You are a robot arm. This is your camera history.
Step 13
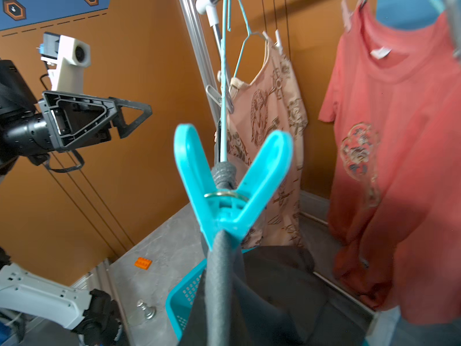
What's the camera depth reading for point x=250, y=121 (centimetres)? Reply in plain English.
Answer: 44 cm from the camera.
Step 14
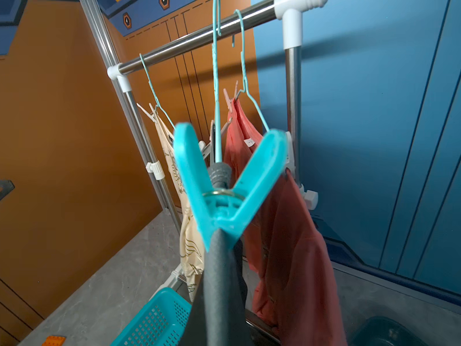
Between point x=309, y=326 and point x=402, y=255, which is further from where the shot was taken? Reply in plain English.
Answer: Point x=402, y=255.
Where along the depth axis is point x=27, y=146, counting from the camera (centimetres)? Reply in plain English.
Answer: Its depth is about 58 cm.
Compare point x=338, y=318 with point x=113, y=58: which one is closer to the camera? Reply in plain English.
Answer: Point x=338, y=318 is nearer.
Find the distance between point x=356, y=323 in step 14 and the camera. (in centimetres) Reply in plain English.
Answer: Roughly 53 cm.
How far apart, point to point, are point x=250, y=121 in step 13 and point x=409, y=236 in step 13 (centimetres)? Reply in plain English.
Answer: The distance is about 31 cm.
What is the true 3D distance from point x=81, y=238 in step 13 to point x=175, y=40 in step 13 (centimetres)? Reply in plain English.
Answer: About 82 cm.
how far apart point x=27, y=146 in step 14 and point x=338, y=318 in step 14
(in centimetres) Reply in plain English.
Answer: About 88 cm apart.
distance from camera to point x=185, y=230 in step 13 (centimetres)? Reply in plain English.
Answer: Around 80 cm.
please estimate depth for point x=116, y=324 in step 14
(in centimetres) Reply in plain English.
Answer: 60 cm from the camera.
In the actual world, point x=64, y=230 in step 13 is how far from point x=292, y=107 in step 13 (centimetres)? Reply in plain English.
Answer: 86 cm or so.
